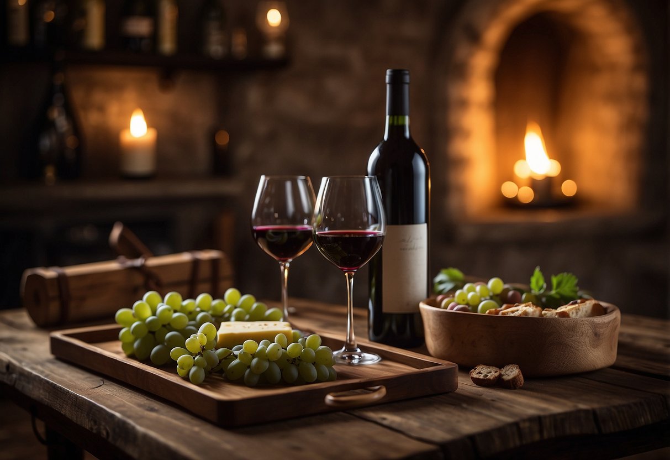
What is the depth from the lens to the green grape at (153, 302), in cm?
114.8
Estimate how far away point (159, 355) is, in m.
1.02
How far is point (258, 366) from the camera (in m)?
0.92
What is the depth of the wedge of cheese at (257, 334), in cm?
101.3
